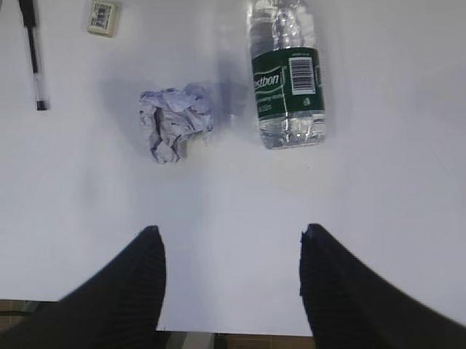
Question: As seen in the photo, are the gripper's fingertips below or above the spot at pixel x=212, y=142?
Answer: The gripper's fingertips appear below the spot at pixel x=212, y=142 in the photo.

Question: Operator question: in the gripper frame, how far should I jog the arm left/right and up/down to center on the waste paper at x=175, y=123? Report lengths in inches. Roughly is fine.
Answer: It's 2 in left and 1 in down in the gripper's frame.

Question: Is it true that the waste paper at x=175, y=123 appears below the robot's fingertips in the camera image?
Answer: No.

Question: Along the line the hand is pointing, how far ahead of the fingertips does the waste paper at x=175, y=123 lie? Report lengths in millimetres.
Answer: That'd be 191 mm.

